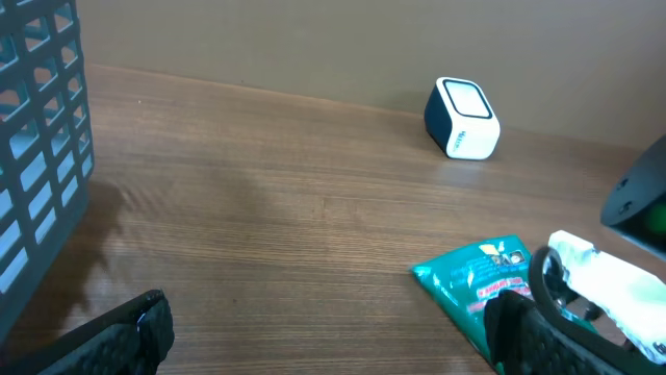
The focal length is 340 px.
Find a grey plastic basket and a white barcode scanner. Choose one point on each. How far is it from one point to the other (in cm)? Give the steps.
Grey plastic basket: at (45, 116), depth ≈ 22.5 cm
White barcode scanner: at (461, 120), depth ≈ 50.5 cm
Gap in the image plane ≈ 38.9 cm
Depth gap = 50.5 - 22.5 = 28.0 cm
Total distance = √(gap in the image plane² + depth gap²) = √(38.9² + 28.0²) = 47.9 cm
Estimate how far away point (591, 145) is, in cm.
71.7
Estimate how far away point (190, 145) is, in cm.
41.8
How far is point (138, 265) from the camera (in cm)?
27.3
